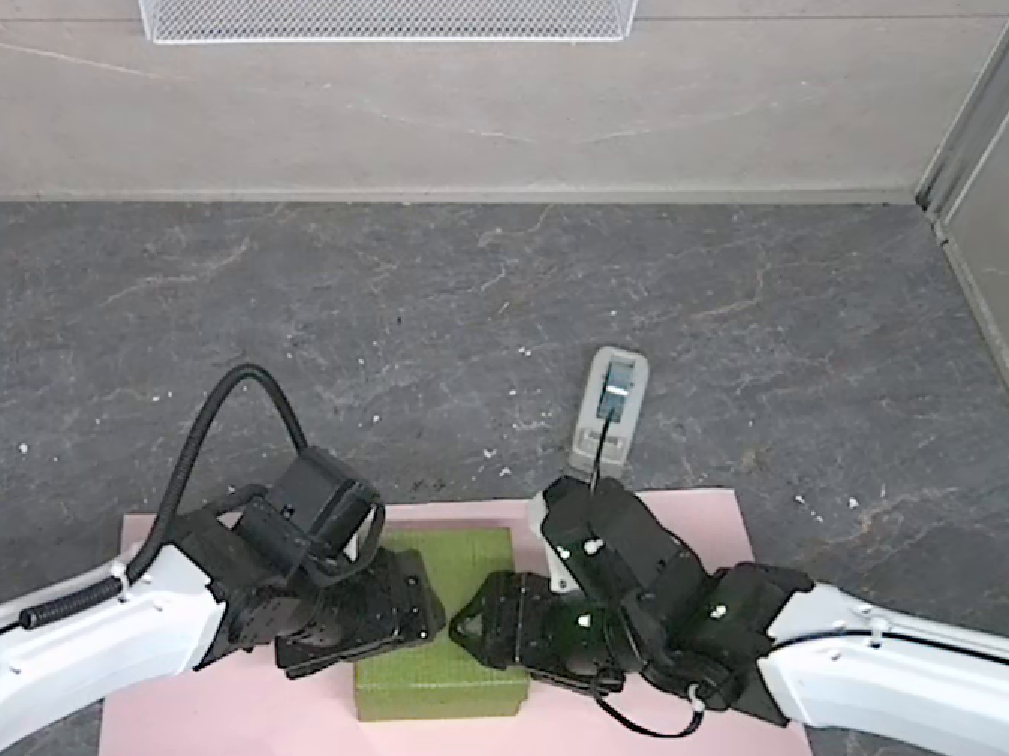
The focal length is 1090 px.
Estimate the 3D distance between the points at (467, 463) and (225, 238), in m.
0.373
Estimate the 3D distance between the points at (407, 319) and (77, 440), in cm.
34.8
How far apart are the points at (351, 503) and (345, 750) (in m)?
0.272
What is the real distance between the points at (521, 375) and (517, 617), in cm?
36.1
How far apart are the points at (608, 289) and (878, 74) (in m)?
0.357
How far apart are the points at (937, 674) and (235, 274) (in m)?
0.794
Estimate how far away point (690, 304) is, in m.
1.140
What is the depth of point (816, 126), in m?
1.199
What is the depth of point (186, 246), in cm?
119.1
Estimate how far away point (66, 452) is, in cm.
102.8
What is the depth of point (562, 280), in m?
1.160
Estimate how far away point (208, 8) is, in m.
0.982
